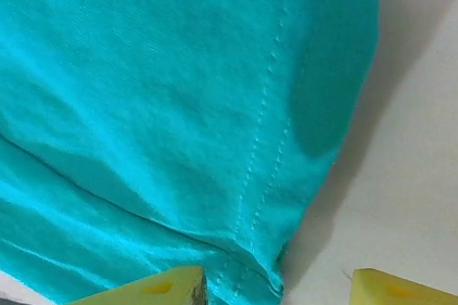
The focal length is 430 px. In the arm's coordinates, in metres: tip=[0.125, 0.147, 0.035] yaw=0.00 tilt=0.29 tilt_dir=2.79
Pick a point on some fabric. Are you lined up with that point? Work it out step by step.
Fabric: pixel (151, 42)
Spot straight below the gripper: (304, 228)
Offset right in the image ≈ -0.031 m
Offset up in the image ≈ 0.051 m
Image right, in the arm's axes = (cos(yaw), sin(yaw)) = (cos(0.00), sin(0.00)) = (1.000, 0.000)
Image up, in the arm's axes = (-sin(yaw), cos(yaw)) = (0.000, 1.000)
Move = offset right × image right + offset up × image up = -0.031 × (1.000, 0.000) + 0.051 × (0.000, 1.000) = (-0.031, 0.051) m
Goal = tip + move = (0.125, 0.147) + (-0.031, 0.051) = (0.094, 0.198) m
Distance to move = √((-0.031)² + 0.051²) = 0.060 m
Lined up (within 0.02 m)? 0.060 ≥ 0.02, so no
